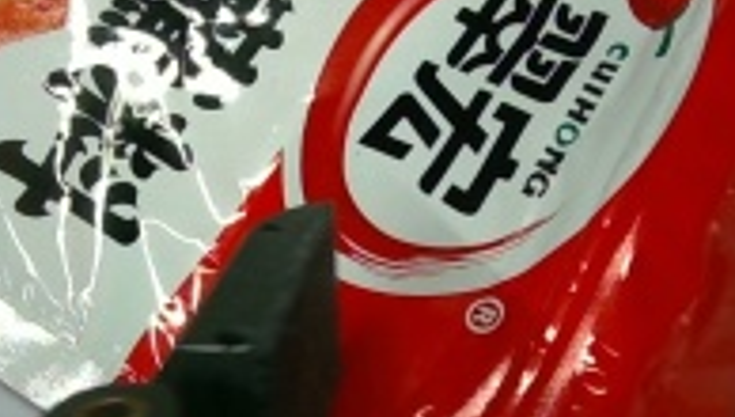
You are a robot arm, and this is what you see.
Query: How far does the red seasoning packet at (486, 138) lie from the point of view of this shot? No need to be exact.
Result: It's roughly 129 millimeters from the lens.
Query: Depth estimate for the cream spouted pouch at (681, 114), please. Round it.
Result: No cream spouted pouch in view, so I can't say.
